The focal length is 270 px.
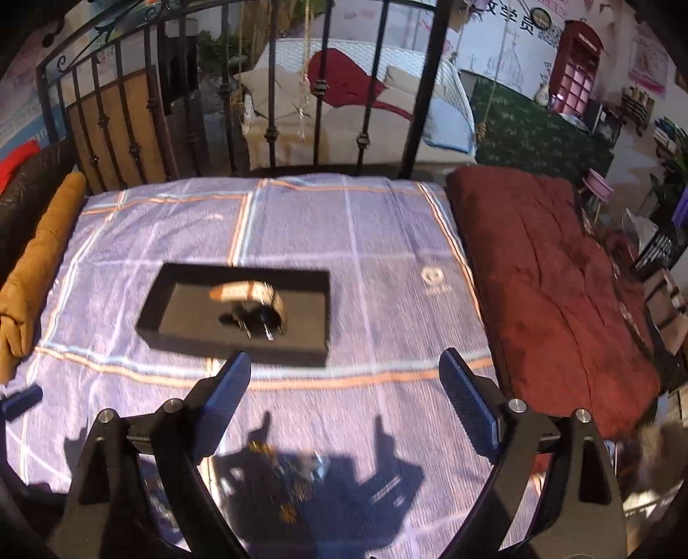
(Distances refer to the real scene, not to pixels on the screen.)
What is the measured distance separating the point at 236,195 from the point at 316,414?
1.161ft

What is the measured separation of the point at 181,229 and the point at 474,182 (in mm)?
473

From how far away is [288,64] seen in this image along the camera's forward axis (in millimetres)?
1082

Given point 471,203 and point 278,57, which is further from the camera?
point 278,57

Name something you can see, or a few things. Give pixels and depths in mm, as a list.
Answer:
- bedspread [366, 224]: 382 mm
- dark red quilt [550, 280]: 253 mm
- tray [188, 331]: 250 mm

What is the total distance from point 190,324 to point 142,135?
667 millimetres

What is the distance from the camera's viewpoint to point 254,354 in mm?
219

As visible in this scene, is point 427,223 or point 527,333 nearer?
point 527,333

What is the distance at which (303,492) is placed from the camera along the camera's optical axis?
0.159 m

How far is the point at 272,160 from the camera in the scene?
612 millimetres

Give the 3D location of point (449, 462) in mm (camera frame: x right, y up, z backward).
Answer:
(95, -164, -181)

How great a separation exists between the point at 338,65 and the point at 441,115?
635 millimetres

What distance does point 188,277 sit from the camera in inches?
10.78

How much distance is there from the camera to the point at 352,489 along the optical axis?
0.163 m

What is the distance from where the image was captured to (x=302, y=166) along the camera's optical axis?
1.026 meters

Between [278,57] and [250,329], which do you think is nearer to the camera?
[250,329]

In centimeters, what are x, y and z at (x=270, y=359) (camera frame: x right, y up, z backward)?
(-6.5, -7.3, -22.5)

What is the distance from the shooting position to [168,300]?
0.267 metres
